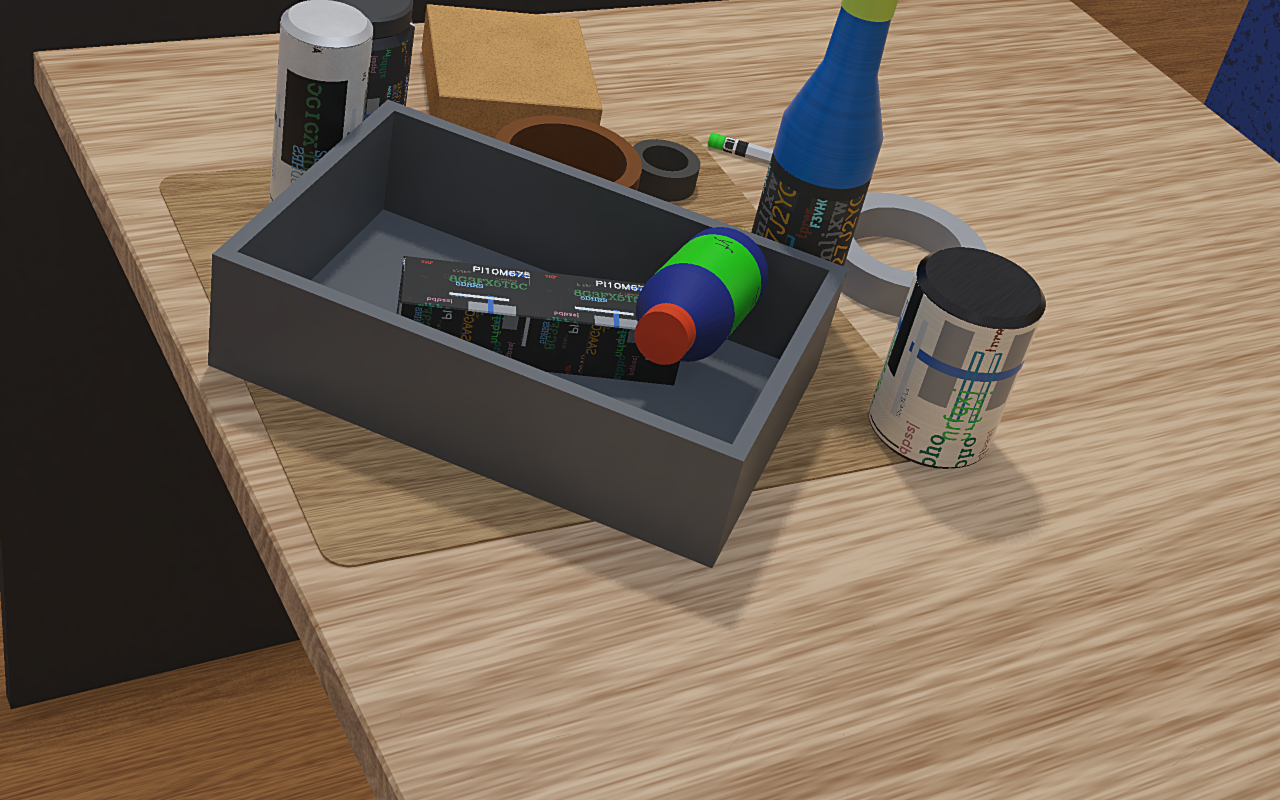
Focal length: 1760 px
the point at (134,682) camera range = 186.7 centimetres
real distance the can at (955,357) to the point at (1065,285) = 27.0 centimetres
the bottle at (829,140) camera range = 99.8 centimetres
